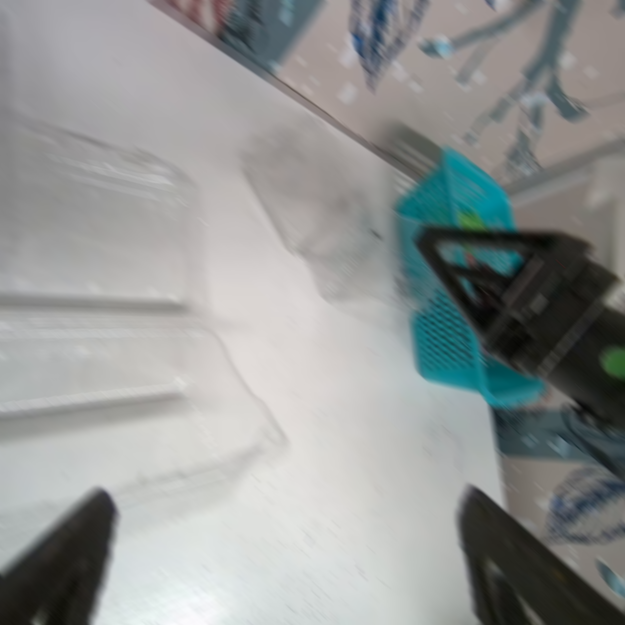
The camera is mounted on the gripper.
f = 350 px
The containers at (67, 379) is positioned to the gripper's left.
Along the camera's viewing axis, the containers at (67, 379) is 24.8 cm out.
